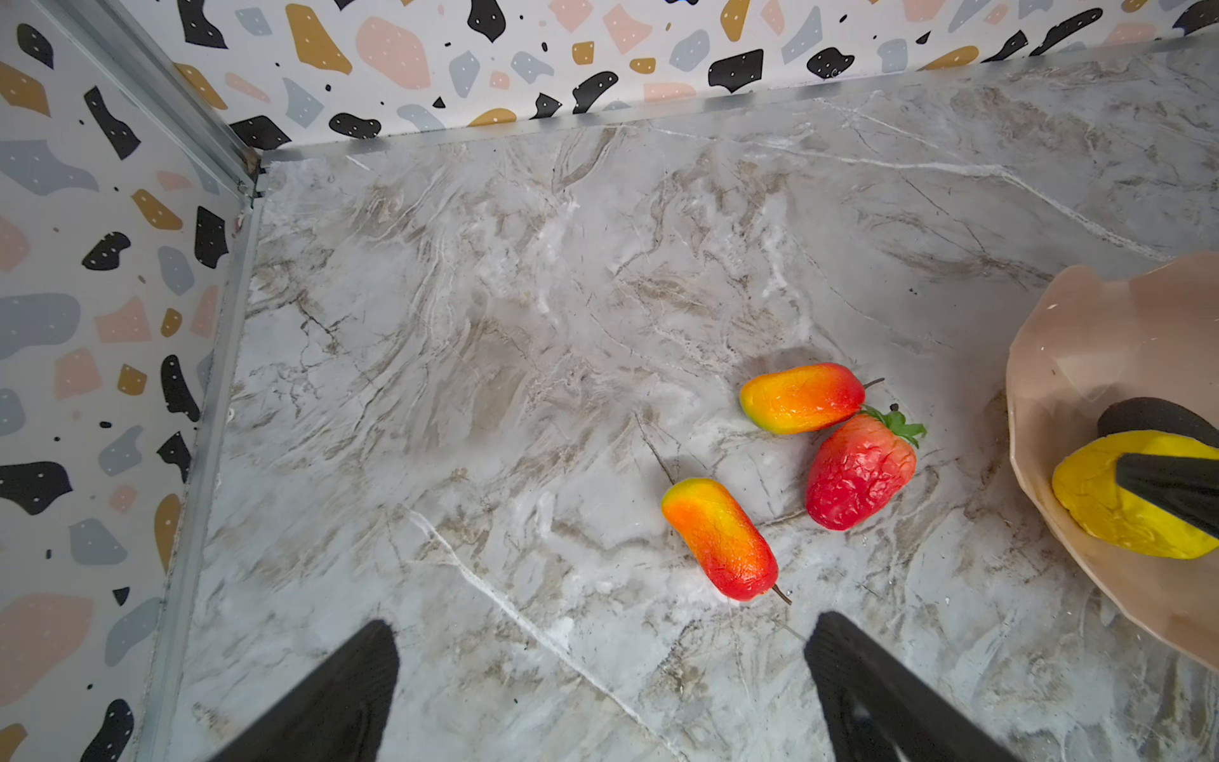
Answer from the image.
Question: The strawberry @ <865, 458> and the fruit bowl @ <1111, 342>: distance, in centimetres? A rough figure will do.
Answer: about 21 centimetres

